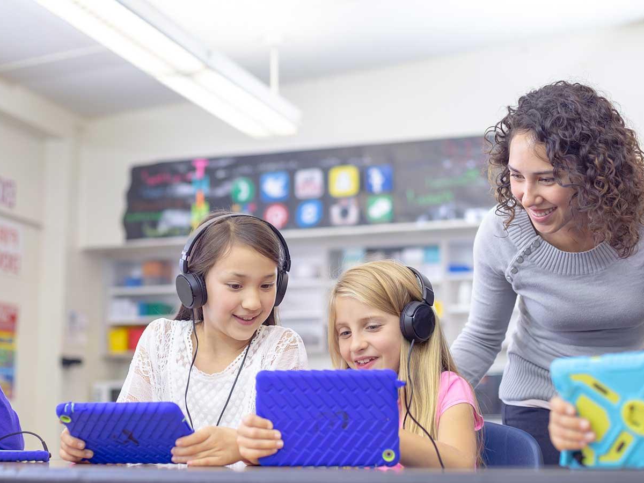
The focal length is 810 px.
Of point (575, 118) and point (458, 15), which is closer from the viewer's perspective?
point (575, 118)

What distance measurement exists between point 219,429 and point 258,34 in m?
3.28

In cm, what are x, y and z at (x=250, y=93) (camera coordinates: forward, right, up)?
(397, -35, 73)

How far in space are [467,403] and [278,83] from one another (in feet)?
12.2

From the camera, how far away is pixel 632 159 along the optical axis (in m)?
1.55

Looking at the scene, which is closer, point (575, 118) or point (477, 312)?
point (575, 118)

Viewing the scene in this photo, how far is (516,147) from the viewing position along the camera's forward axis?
61.1 inches

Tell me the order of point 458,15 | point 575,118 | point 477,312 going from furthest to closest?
point 458,15, point 477,312, point 575,118

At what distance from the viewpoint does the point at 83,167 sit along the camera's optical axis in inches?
211

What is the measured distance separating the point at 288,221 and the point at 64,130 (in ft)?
5.29

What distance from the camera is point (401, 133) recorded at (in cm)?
476

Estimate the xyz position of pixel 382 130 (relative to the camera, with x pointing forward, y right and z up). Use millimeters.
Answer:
(4815, 357, 660)

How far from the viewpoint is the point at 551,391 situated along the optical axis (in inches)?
69.0

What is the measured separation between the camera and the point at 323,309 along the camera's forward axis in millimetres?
4706

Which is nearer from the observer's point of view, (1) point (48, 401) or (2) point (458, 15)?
(2) point (458, 15)

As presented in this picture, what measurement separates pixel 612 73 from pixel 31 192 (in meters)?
3.53

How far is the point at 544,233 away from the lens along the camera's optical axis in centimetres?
165

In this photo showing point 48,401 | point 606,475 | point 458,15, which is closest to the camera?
point 606,475

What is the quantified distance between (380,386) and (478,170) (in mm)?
3481

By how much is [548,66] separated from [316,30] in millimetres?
1303

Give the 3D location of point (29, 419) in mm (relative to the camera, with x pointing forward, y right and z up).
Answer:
(4904, -1790, -1093)

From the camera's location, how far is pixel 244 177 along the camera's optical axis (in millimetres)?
5003

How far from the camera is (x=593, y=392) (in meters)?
1.01
